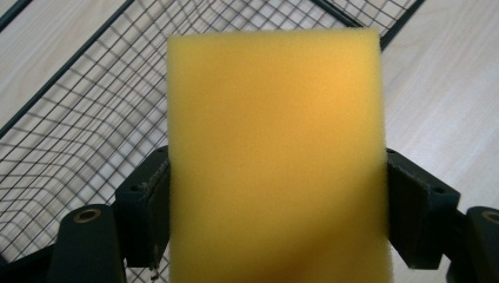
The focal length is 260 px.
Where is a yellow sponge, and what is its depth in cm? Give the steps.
Pixel: (273, 159)
Edges: (170, 159), (385, 155)
Apparent span = √((385 - 170)² + (159 - 155)²) = 215 px
Actual span ≈ 6.3 cm
Distance = focal length · actual span / apparent span = 260 · 6.3 / 215 = 7.6 cm
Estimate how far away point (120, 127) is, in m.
0.230
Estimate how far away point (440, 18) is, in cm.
23.1
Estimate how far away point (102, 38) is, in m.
0.243
